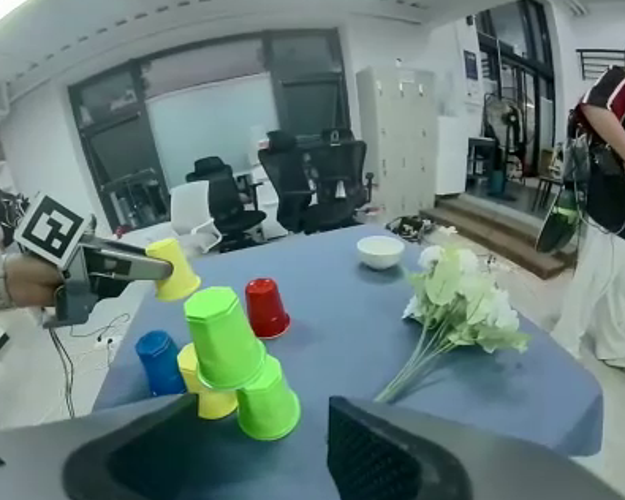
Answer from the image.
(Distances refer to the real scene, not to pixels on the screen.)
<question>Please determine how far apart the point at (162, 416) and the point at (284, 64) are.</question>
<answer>3.73 m</answer>
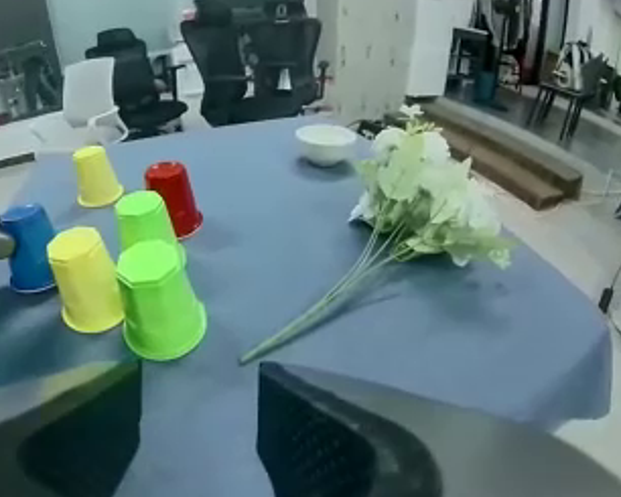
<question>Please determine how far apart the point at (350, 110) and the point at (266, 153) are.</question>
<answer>2.76 m</answer>
